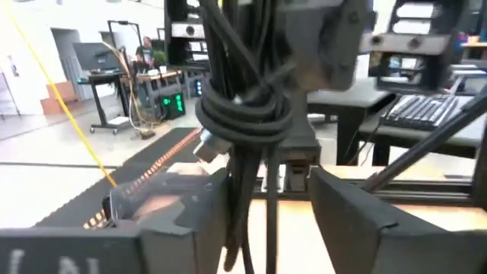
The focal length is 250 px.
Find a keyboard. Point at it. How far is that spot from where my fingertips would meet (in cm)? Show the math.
Where the fingertips would meet: pixel (268, 182), depth ≈ 11.0 cm
Keyboard: pixel (420, 111), depth ≈ 80.4 cm
Forward = object depth - fingertip depth = 80.4 - 11.0 = 69.4 cm
Right of the fingertips ≈ 56.7 cm
Down from the fingertips ≈ -11.2 cm
Distance = √(forward² + right² + down²) = √(69.4² + 56.7² + (-11.2)²) = 90.3 cm
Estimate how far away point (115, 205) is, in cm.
46.8
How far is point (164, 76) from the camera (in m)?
4.820
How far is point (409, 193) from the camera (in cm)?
52.1
